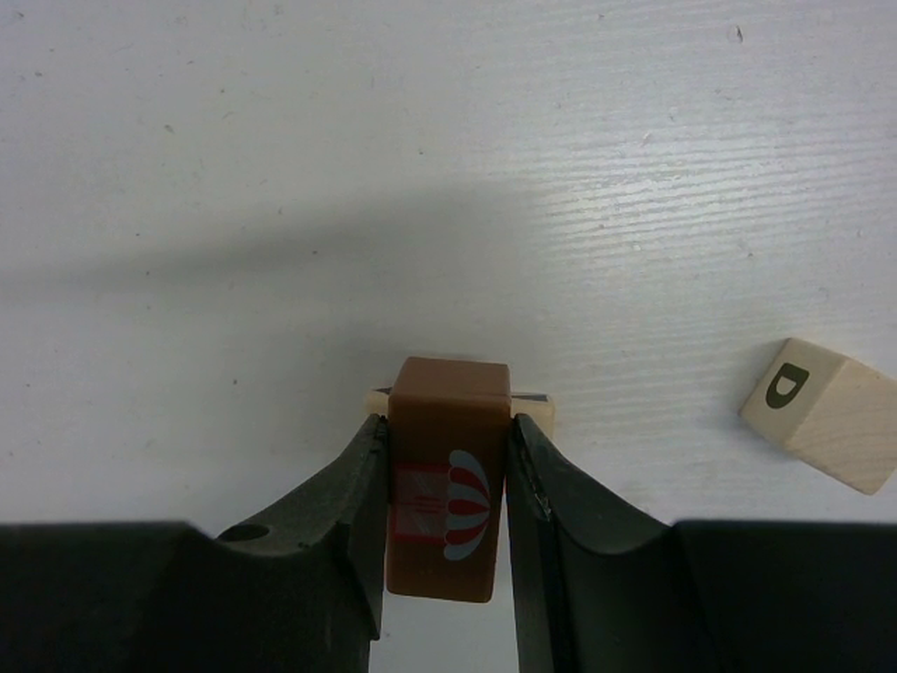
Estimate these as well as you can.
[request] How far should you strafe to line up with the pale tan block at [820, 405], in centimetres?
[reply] Probably 9.9 centimetres to the right.
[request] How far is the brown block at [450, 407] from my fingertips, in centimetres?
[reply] It measures 2.0 centimetres.
